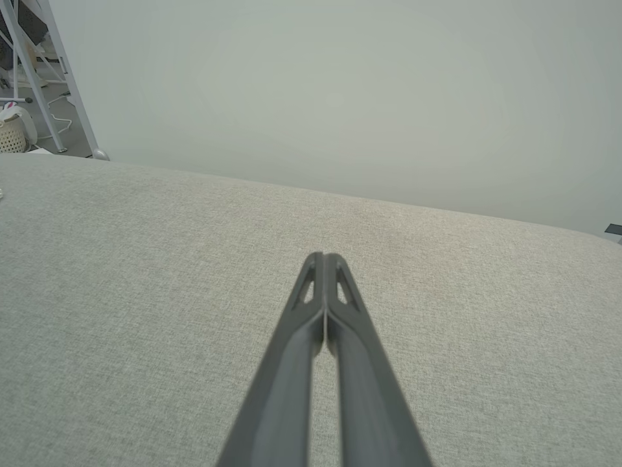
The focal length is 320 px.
1. Depth of the spot at pixel column 72, row 151 minus depth of the spot at pixel column 409, row 59? Give it in inches.
~30.4 inches
2. Depth of the spot at pixel column 486, row 132 minus depth of the spot at pixel column 210, row 255? Give it in inches.
~7.7 inches
3. Depth of the spot at pixel column 425, row 317 minus depth of the spot at pixel column 466, row 430? Give it in inches.
~2.5 inches
4. what depth is the spot at pixel column 60, row 395 at
Give it in inches.
~7.9 inches
5. what's the real distance the spot at pixel column 72, row 151 to the spot at pixel column 425, row 317
Give it in inches.
~58.3 inches
6. The spot at pixel column 210, row 255 to the spot at pixel column 466, row 430, how far? Give it in inches.
~9.6 inches
